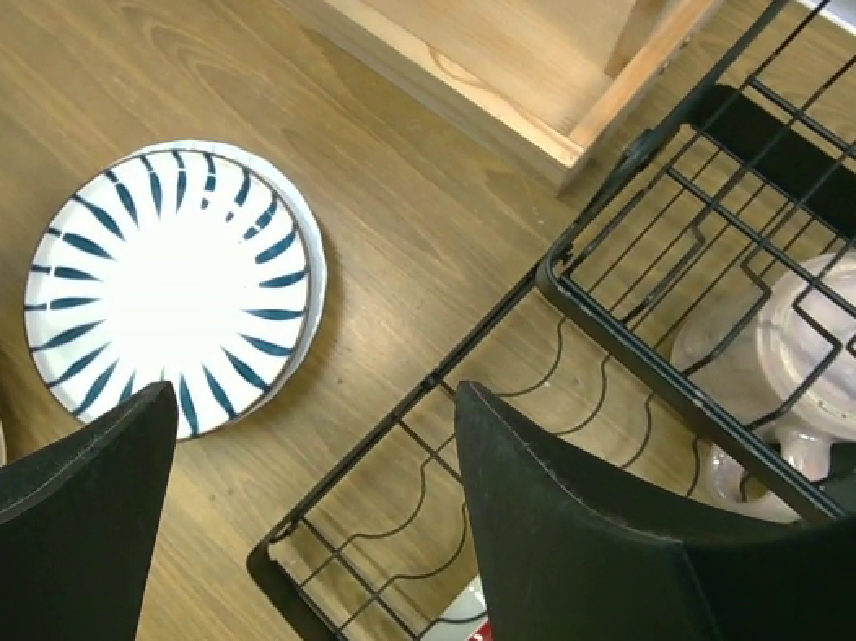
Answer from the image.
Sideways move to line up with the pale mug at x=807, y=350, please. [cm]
right: 21.2

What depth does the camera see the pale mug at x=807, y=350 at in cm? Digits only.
27.7

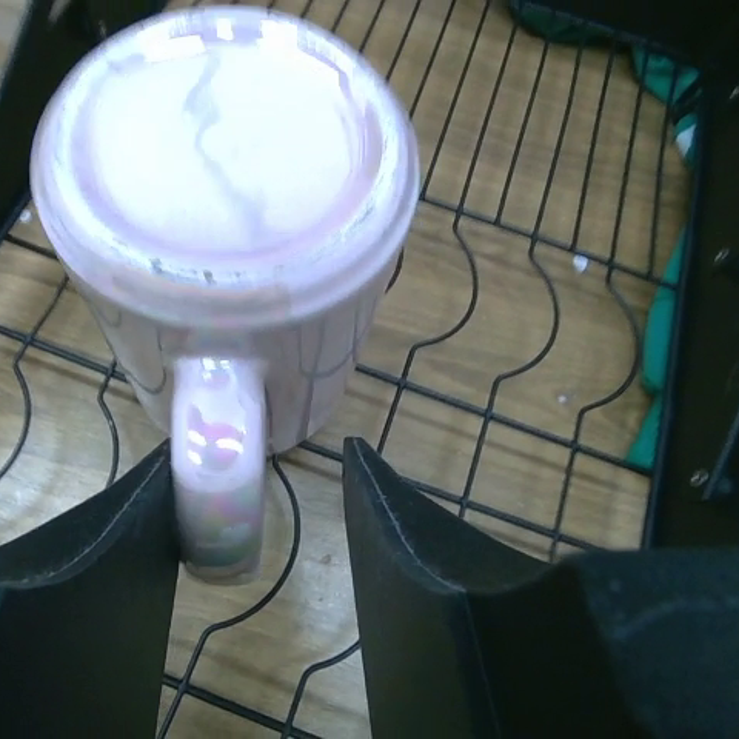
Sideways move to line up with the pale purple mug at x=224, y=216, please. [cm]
left: 0.7

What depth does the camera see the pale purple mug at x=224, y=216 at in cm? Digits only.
11.9

